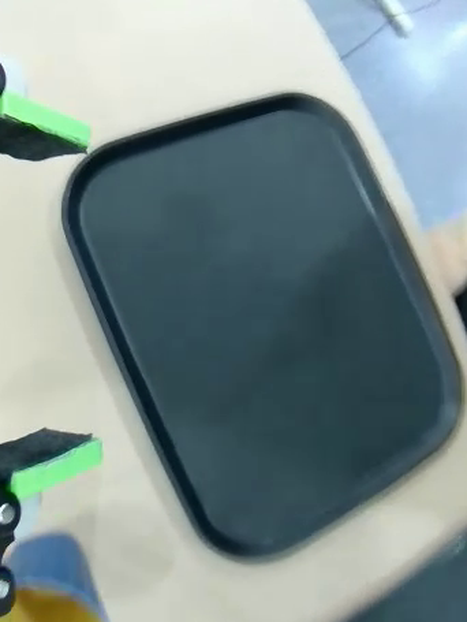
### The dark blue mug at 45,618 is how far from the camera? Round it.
0.27 m.

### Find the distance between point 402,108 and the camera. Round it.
1.58 m.

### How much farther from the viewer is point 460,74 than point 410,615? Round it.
1.33 m.

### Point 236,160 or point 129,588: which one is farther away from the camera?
Point 236,160.

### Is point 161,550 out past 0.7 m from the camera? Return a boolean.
False

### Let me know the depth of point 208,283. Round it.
0.37 m.

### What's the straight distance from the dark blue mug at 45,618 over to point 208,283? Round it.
0.27 m.

